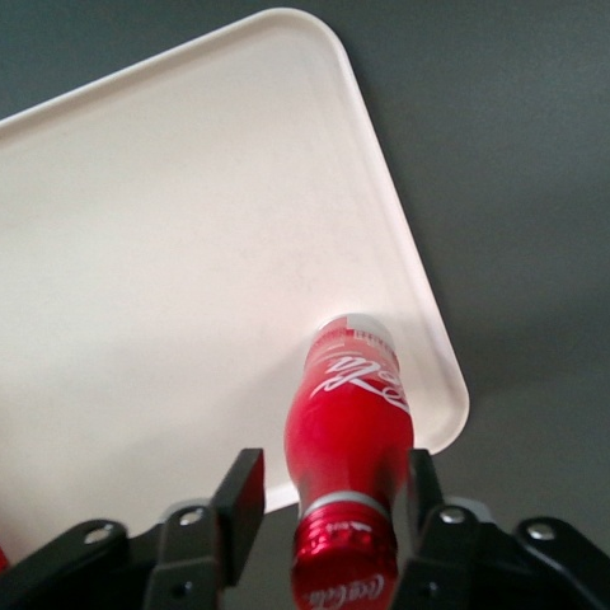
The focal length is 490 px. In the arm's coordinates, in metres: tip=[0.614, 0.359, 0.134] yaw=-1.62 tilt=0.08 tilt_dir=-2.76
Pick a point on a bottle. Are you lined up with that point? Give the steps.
Bottle: at (346, 413)
Going straight down, the gripper lands at: (328, 473)
Gap right in the image ≈ 0.006 m
Gap up in the image ≈ 0.015 m
Image right, in the arm's axes = (cos(yaw), sin(yaw)) = (cos(-1.62), sin(-1.62)) = (-0.049, -0.999)
Image up, in the arm's axes = (-sin(yaw), cos(yaw)) = (0.999, -0.049)
Move = gap right * image right + gap up * image up = 0.006 * (-0.049, -0.999) + 0.015 * (0.999, -0.049) = (0.015, -0.007) m
New position = tip + move = (0.614, 0.359) + (0.015, -0.007) = (0.629, 0.352) m
Length of the move = sqrt(0.015^2 + (-0.007)^2) = 0.017 m
Lined up (within 0.02 m)? 0.017 < 0.02, so yes
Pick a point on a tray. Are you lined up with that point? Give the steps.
Tray: at (139, 254)
Going straight down, the gripper lands at: (328, 473)
Gap right in the image ≈ -0.109 m
Gap up in the image ≈ 0.059 m
Image right, in the arm's axes = (cos(yaw), sin(yaw)) = (cos(-1.62), sin(-1.62)) = (-0.049, -0.999)
Image up, in the arm's axes = (-sin(yaw), cos(yaw)) = (0.999, -0.049)
Move = gap right * image right + gap up * image up = -0.109 * (-0.049, -0.999) + 0.059 * (0.999, -0.049) = (0.064, 0.106) m
New position = tip + move = (0.614, 0.359) + (0.064, 0.106) = (0.678, 0.465) m
Length of the move = sqrt(0.064^2 + 0.106^2) = 0.124 m
Lined up (within 0.02 m)? 0.124 >= 0.02, so no
